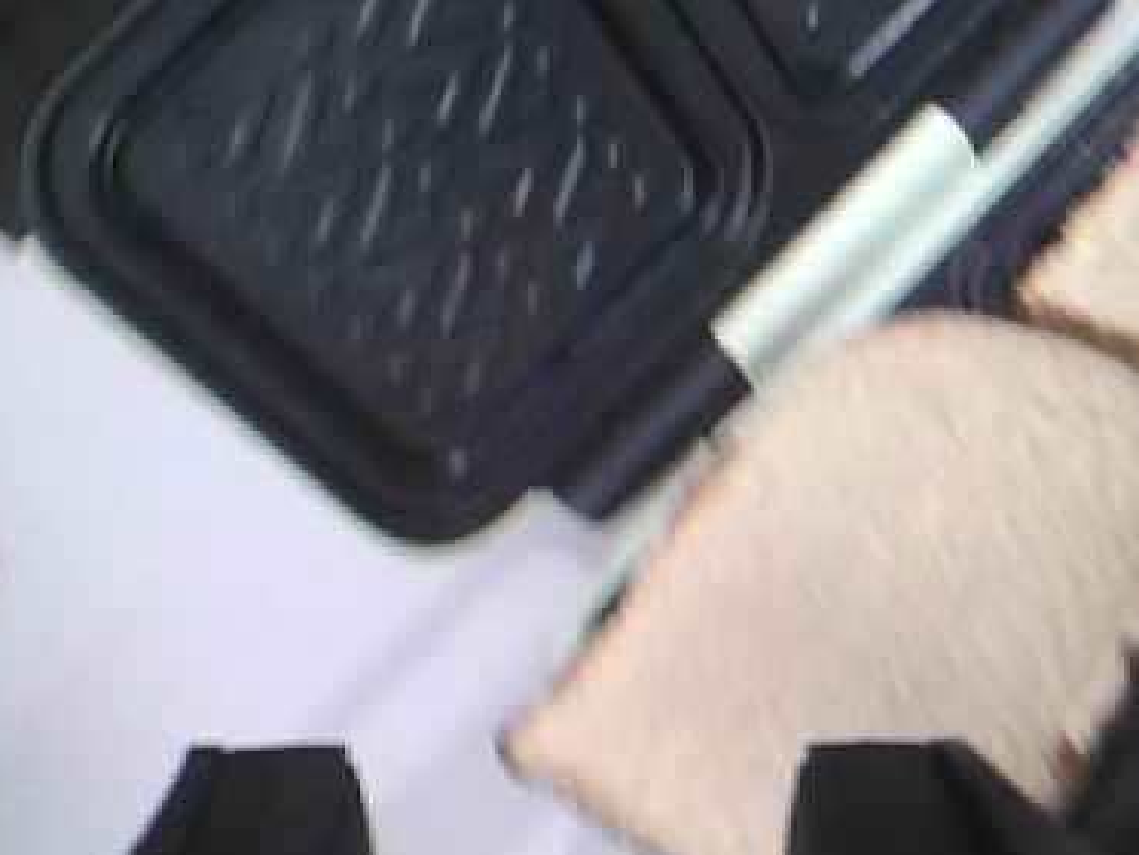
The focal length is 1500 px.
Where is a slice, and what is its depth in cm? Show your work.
Location: (929, 548)
Opposite edges: (705, 479), (1079, 765)
Apparent span = sqrt((1079 - 705)**2 + (765 - 479)**2) = 471 px
Real span ~ 9.8 cm
Depth = focal length * real span / apparent span = 1500 * 9.8 / 471 = 31.2 cm
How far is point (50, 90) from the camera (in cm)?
25.8
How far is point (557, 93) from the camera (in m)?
0.310
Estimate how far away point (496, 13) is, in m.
0.296
